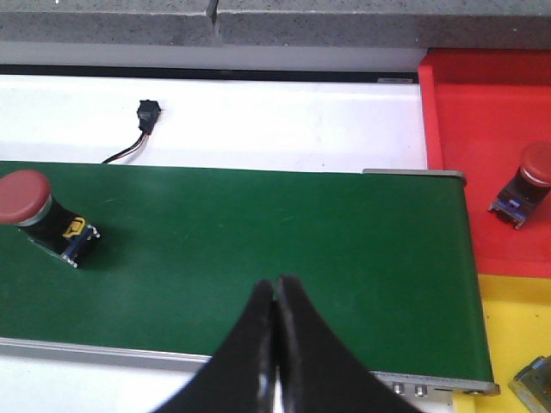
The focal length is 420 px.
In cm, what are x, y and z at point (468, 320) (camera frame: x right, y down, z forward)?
(12.4, 7.8, 27.1)

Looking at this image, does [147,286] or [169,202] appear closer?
[147,286]

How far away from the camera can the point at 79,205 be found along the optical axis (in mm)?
340

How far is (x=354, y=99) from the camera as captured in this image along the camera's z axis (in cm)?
46.9

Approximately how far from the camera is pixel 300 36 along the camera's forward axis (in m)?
0.429

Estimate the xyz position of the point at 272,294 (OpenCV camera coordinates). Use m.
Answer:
(0.000, 0.024, 0.103)

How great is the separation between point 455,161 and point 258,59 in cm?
23.7

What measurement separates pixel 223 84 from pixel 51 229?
281 mm

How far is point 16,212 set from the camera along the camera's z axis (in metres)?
0.252

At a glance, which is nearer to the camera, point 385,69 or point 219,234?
point 219,234

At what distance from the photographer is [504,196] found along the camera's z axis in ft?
1.151

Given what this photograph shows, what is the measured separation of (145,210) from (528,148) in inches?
11.70

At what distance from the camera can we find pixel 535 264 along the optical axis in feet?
1.054

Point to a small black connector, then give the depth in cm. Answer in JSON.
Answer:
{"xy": [149, 113], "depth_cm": 46.6}

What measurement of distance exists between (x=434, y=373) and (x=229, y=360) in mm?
223

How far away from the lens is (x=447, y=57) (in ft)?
1.422

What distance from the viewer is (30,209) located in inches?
10.03
